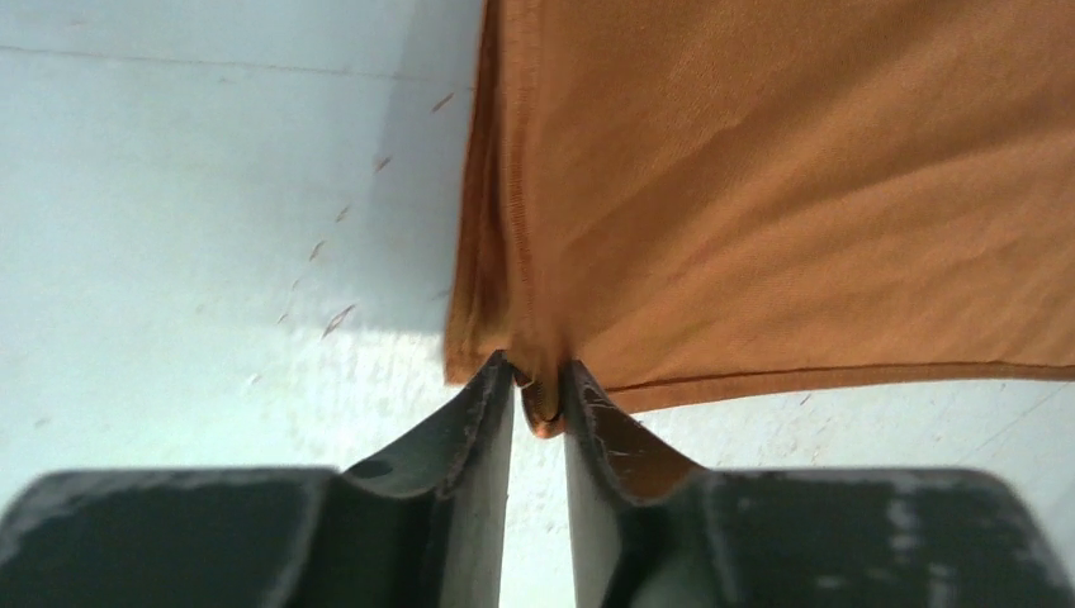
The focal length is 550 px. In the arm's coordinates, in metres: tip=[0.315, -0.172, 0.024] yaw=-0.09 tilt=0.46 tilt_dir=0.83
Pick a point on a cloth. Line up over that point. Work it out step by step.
Cloth: pixel (771, 180)
Where the gripper would land: (534, 371)
Error right in the image ≈ 0.072 m
Error up in the image ≈ 0.044 m
Image right, in the arm's axes = (cos(yaw), sin(yaw)) = (cos(-0.09), sin(-0.09)) = (0.996, -0.090)
Image up, in the arm's axes = (-sin(yaw), cos(yaw)) = (0.090, 0.996)
Move = error right · image right + error up · image up = 0.072 · (0.996, -0.090) + 0.044 · (0.090, 0.996) = (0.076, 0.037) m
Target = tip + move = (0.315, -0.172) + (0.076, 0.037) = (0.391, -0.135) m
Length of the move = √(0.076² + 0.037²) = 0.085 m
Lined up already (within 0.02 m)? 0.085 ≥ 0.02, so no
